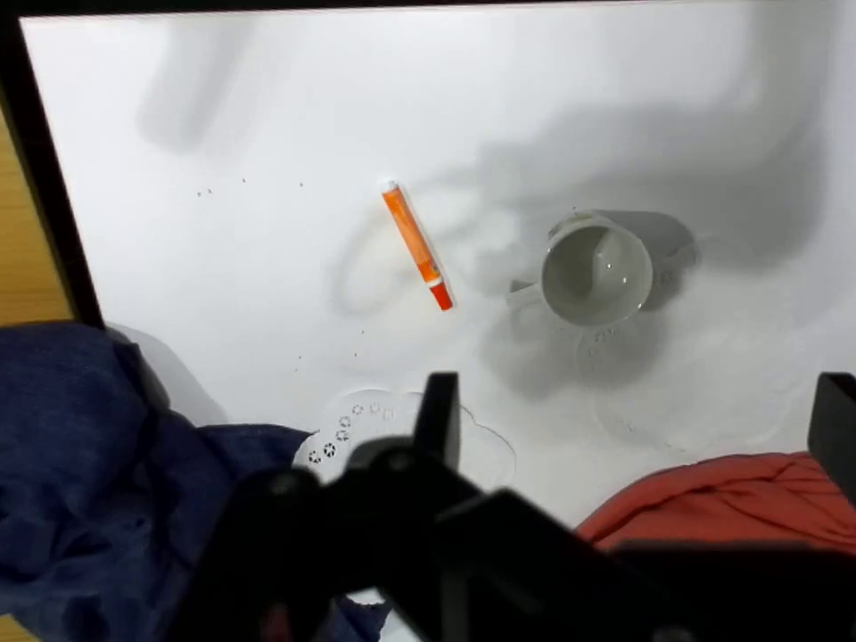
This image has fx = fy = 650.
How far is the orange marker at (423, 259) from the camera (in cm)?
61.7
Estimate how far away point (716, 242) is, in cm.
63.8
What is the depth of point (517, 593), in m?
0.082
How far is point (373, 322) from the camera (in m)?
0.651
